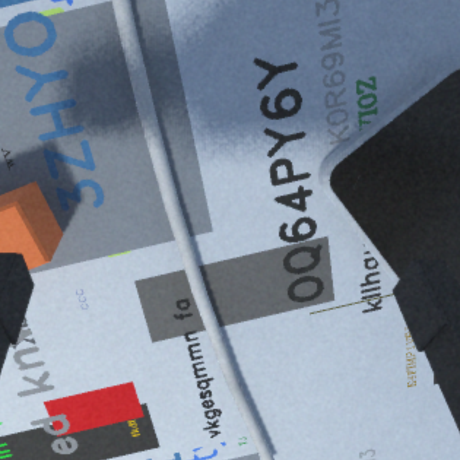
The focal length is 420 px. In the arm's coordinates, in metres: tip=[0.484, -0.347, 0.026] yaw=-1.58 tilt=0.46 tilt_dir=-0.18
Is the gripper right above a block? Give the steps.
Block: at (12, 227)
Where the gripper would land: (190, 201)
Offset right in the image ~ -0.064 m
Offset up in the image ~ 0.000 m
Image right, in the arm's axes = (cos(yaw), sin(yaw)) = (cos(-1.58), sin(-1.58)) = (-0.009, -1.000)
Image up, in the arm's axes = (-sin(yaw), cos(yaw)) = (1.000, -0.009)
Move = offset right * image right + offset up * image up = -0.064 * (-0.009, -1.000) + 0.000 * (1.000, -0.009) = (0.001, 0.064) m
New position = tip + move = (0.484, -0.347) + (0.001, 0.064) = (0.485, -0.283) m
Distance to move = sqrt(0.001**2 + 0.064**2) = 0.064 m
Lined up (within 0.02 m)? 0.064 >= 0.02, so no
